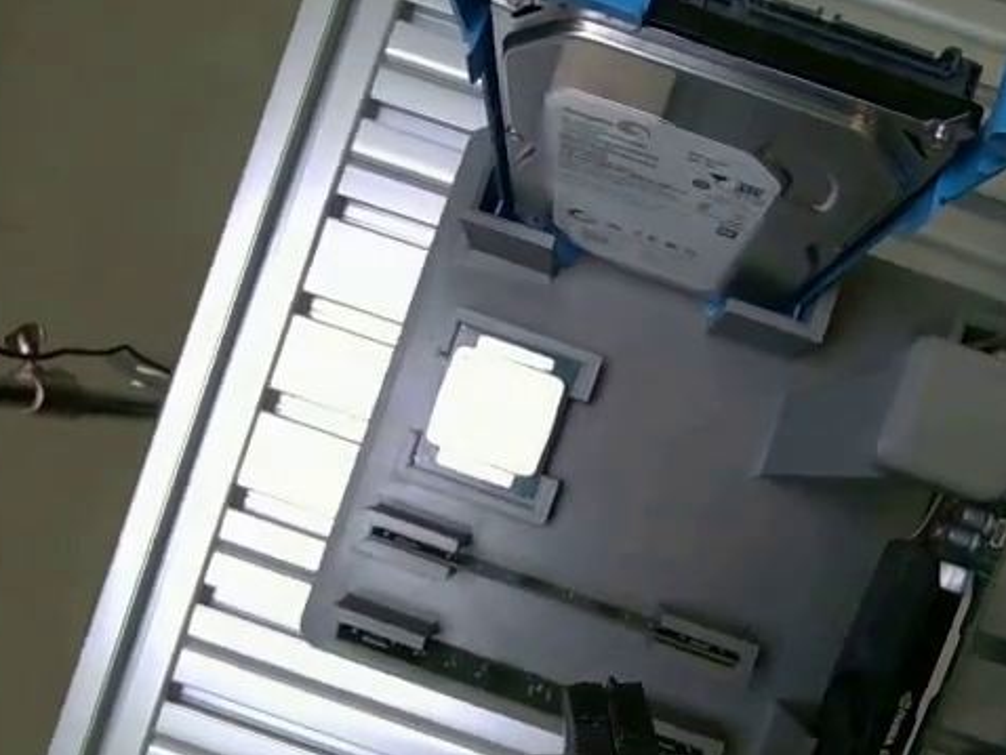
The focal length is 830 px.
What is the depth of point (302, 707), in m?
0.317
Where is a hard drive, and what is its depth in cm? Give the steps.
Pixel: (712, 148)
Opposite edges: (500, 60), (904, 199)
Size in pixels = √((904 − 500)² + (199 − 60)²) = 427 px
Real size ≈ 9.6 cm
Distance from the camera = focal length × real size / size in pixels = 830 × 9.6 / 427 = 18.7 cm
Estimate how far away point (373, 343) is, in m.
0.316
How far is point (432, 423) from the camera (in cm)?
29.5
